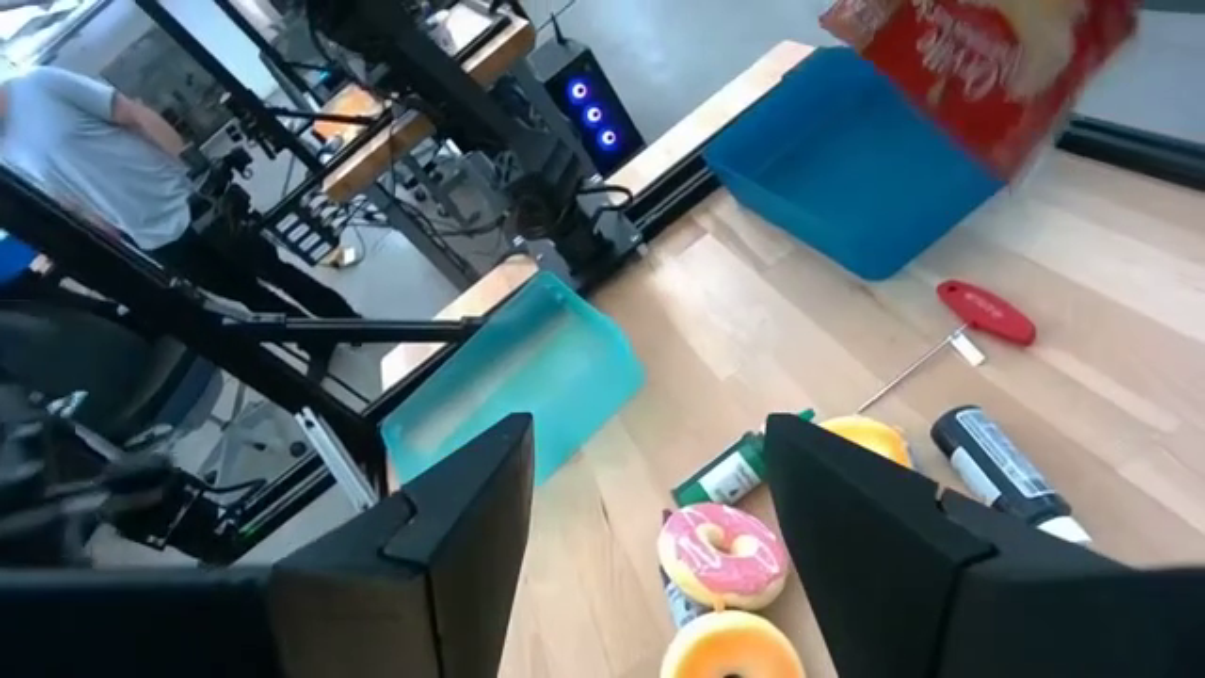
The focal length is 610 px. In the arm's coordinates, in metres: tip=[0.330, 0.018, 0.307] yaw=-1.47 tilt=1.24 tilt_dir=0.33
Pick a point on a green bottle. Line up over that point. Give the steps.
Green bottle: pixel (729, 477)
Where the gripper would land: below the picture
Gap right in the picture ~ -0.088 m
Gap up in the picture ~ 0.183 m
Picture right, in the arm's axes = (cos(yaw), sin(yaw)) = (cos(-1.47), sin(-1.47)) = (0.101, -0.995)
Picture up, in the arm's axes = (-sin(yaw), cos(yaw)) = (0.995, 0.101)
Move = gap right * picture right + gap up * picture up = -0.088 * (0.101, -0.995) + 0.183 * (0.995, 0.101) = (0.173, 0.106) m
New position = tip + move = (0.330, 0.018) + (0.173, 0.106) = (0.503, 0.124) m
Distance to move = sqrt(0.173**2 + 0.106**2) = 0.203 m
Lined up to begin with (within 0.02 m)? 0.203 >= 0.02, so no
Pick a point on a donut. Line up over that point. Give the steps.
Donut: pixel (722, 554)
Where the gripper would land: below the picture
Gap right in the picture ~ -0.093 m
Gap up in the picture ~ 0.114 m
Picture right, in the arm's axes = (cos(yaw), sin(yaw)) = (cos(-1.47), sin(-1.47)) = (0.101, -0.995)
Picture up, in the arm's axes = (-sin(yaw), cos(yaw)) = (0.995, 0.101)
Move = gap right * picture right + gap up * picture up = -0.093 * (0.101, -0.995) + 0.114 * (0.995, 0.101) = (0.104, 0.104) m
New position = tip + move = (0.330, 0.018) + (0.104, 0.104) = (0.434, 0.122) m
Distance to move = sqrt(0.104**2 + 0.104**2) = 0.147 m
Lined up to begin with (within 0.02 m)? 0.147 >= 0.02, so no
